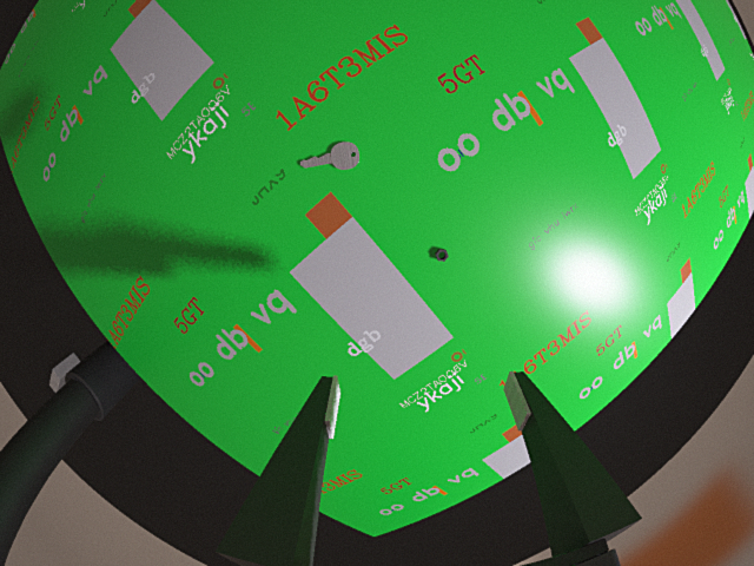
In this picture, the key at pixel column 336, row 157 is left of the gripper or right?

left

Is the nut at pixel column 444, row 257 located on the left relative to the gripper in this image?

nope

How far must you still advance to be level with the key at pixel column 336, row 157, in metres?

approx. 0.13 metres

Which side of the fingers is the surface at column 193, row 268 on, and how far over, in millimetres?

199 millimetres to the left

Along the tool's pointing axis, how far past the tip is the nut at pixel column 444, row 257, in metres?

approx. 0.12 metres

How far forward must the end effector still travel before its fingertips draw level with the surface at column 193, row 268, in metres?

approx. 0.11 metres

